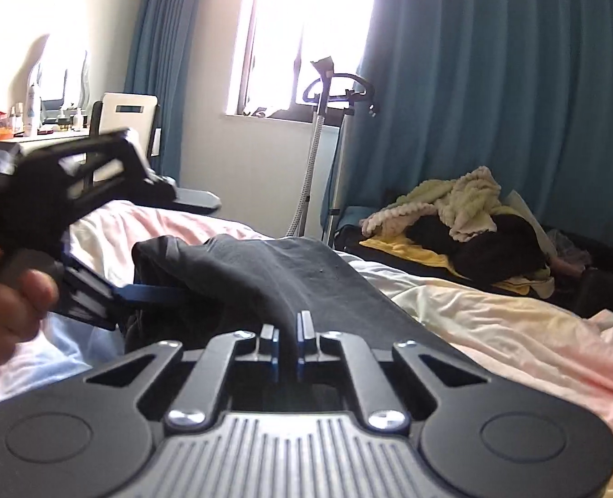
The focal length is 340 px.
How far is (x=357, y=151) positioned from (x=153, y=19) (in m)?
1.445

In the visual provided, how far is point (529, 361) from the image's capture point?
1.263 ft

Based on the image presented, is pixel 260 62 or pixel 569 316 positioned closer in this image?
pixel 569 316

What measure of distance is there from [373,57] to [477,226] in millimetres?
876

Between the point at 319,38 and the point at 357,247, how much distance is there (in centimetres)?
115.7

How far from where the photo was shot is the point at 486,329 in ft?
1.469

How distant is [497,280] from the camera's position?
39.60 inches

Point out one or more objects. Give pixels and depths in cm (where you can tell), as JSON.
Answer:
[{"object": "white shelf", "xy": [42, 141]}, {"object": "bed", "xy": [499, 323], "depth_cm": 46.5}, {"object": "dark trousers", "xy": [276, 273]}]

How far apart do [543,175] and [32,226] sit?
1.704 metres

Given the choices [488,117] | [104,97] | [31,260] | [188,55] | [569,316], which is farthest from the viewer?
[188,55]

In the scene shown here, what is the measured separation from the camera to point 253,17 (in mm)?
1579

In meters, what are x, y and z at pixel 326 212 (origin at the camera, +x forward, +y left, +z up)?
(1.431, -0.083, 0.154)

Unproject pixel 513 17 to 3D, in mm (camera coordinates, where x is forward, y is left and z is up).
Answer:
(1079, -979, 1044)

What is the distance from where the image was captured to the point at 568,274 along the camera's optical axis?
3.387ft

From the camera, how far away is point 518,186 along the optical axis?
1322 mm

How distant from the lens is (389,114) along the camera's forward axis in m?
1.405

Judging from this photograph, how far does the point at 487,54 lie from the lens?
3.913 feet

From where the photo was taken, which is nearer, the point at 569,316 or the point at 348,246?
the point at 569,316
